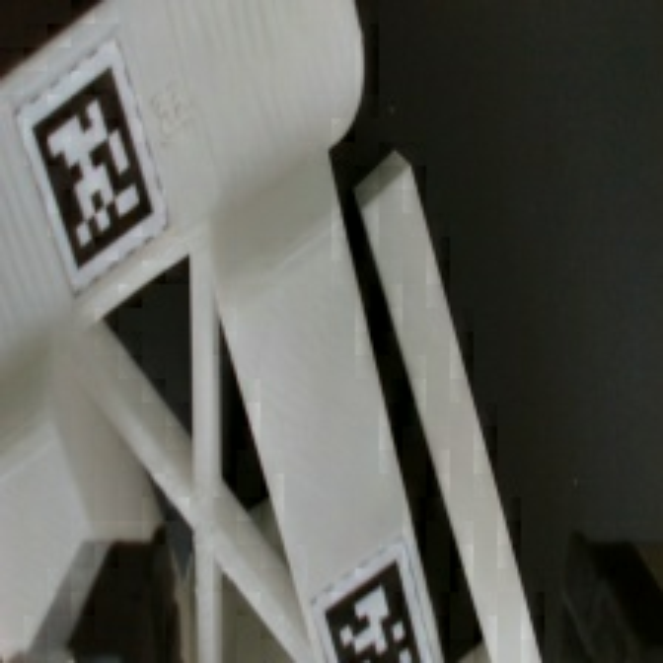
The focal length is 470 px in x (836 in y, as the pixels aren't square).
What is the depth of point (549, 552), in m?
0.238
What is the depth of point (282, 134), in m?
0.106
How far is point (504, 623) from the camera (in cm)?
21.4
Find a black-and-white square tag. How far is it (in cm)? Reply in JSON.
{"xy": [84, 140], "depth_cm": 10.4}
